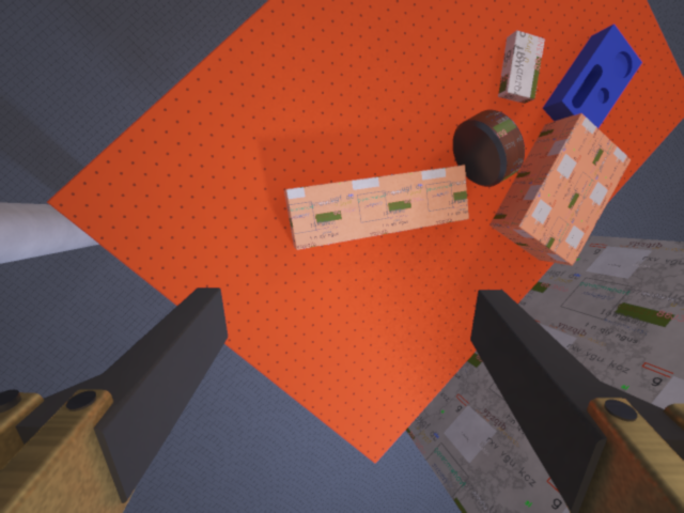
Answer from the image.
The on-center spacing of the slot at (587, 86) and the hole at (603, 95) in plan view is 30 millimeters.
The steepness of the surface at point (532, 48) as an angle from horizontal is 0°.
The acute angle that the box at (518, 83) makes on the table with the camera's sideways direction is 84°.
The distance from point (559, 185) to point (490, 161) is 114 millimeters.
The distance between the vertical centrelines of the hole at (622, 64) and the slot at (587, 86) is 66 millimeters.
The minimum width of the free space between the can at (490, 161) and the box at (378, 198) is 6 millimeters.
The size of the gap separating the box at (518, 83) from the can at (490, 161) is 62 millimeters.
